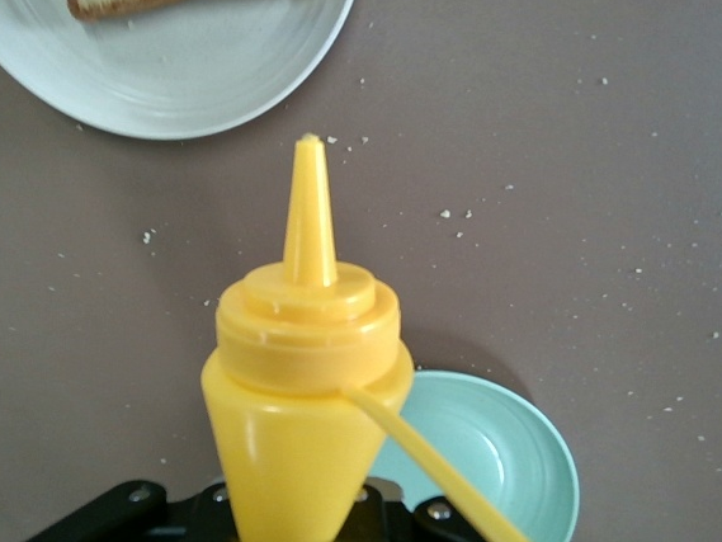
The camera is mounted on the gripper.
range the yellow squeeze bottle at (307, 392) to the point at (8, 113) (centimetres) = 27
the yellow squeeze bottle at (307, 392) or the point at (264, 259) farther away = point at (264, 259)
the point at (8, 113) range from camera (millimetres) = 262
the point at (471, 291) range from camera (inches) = 12
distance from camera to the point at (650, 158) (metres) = 0.27
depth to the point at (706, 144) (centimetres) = 27
